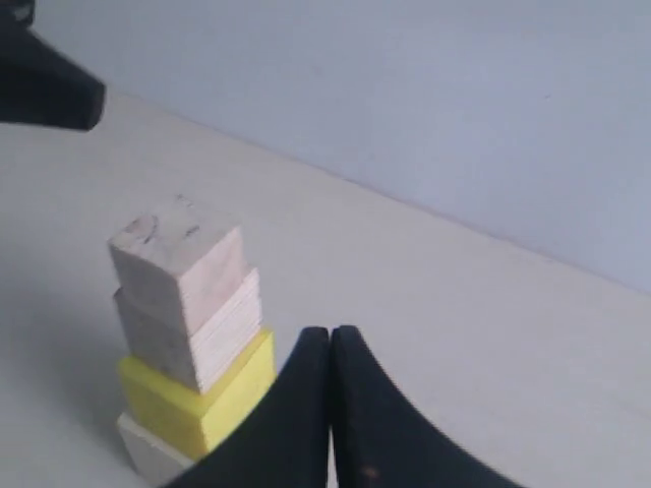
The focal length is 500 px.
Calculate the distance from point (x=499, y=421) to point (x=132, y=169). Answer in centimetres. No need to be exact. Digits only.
50

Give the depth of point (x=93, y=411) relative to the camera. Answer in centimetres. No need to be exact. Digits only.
40

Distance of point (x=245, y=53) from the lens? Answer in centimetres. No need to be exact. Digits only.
61

